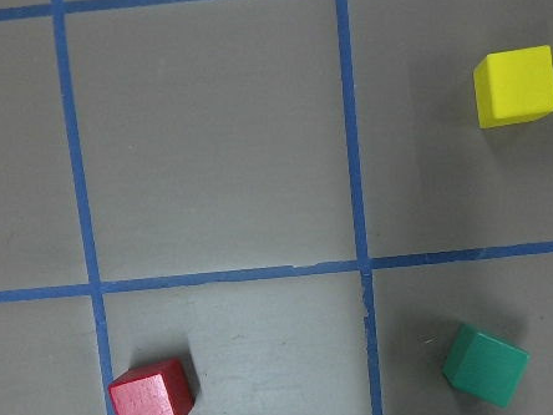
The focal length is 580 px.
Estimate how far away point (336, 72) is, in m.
0.489
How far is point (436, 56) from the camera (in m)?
0.487
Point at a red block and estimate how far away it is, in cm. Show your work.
Location: (151, 396)
Opposite edges: (114, 410), (188, 387)
Apparent span = √((188 - 114)² + (410 - 387)²) = 77 px
Physical span ≈ 6.3 cm
Distance = focal length · physical span / apparent span = 580 · 6.3 / 77 = 47.5 cm
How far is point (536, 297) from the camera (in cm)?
51.1
